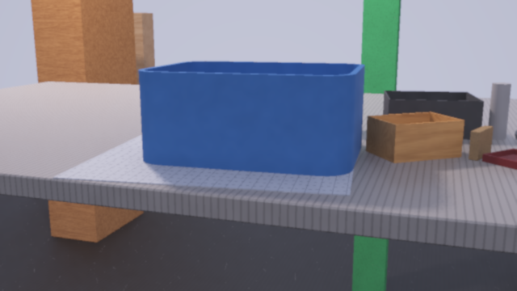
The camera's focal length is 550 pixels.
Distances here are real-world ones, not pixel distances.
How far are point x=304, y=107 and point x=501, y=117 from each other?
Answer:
40.0 cm
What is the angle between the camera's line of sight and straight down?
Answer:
77°
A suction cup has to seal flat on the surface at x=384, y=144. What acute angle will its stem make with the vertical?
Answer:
90°
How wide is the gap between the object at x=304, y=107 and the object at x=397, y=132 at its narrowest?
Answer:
0.8 cm
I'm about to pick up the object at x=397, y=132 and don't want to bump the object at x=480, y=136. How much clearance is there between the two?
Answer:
1.3 cm
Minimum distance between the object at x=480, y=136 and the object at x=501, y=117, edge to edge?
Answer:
10.9 cm
